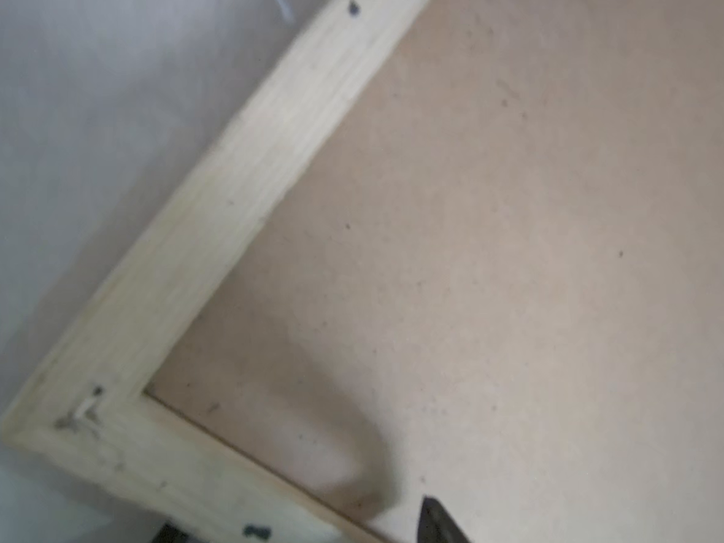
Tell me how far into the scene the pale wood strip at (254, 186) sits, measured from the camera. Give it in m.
~0.078 m

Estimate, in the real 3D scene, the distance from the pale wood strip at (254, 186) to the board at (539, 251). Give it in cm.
~8.2 cm

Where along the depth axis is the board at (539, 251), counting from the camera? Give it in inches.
~4.8 in

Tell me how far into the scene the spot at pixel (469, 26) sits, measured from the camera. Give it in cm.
~10.4 cm

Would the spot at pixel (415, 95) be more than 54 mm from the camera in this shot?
yep

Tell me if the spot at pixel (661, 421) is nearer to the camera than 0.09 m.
nope

